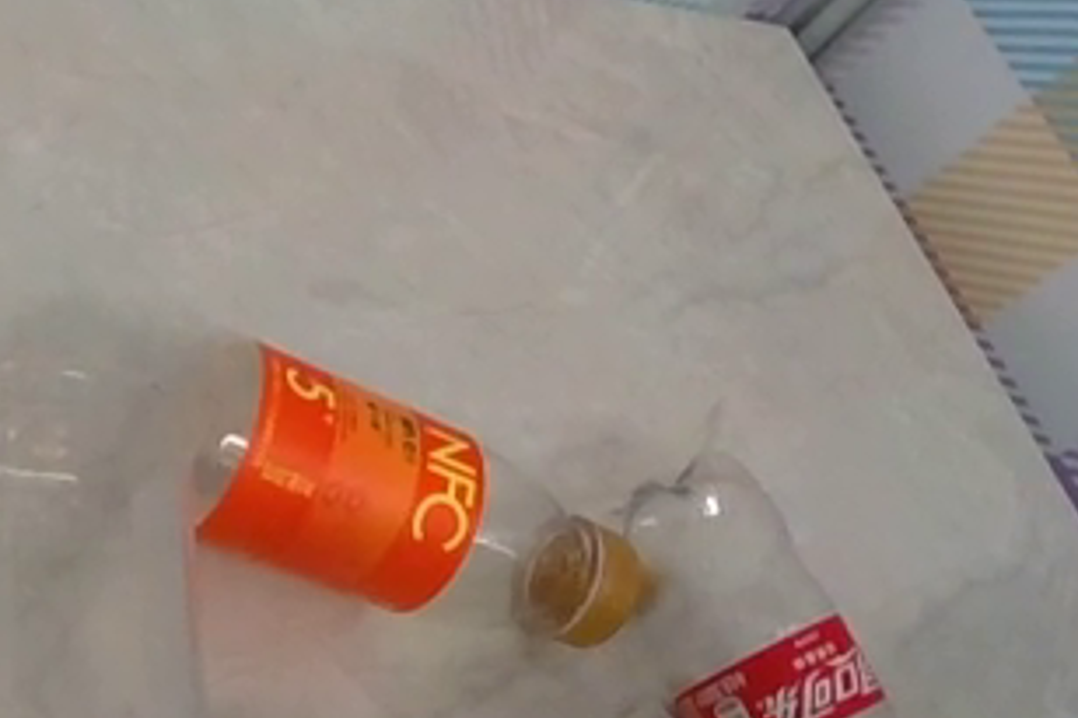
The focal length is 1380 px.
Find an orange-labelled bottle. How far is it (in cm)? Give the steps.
Position in the image: (348, 478)
Edges: (381, 601), (448, 425)
Span in pixels = √((448 - 381)² + (601 - 425)²) = 188 px
True span ≈ 5.5 cm
Distance = focal length × true span / span in pixels = 1380 × 5.5 / 188 = 40.4 cm
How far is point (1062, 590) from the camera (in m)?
0.658
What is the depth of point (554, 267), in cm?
56.5
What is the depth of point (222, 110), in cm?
50.5
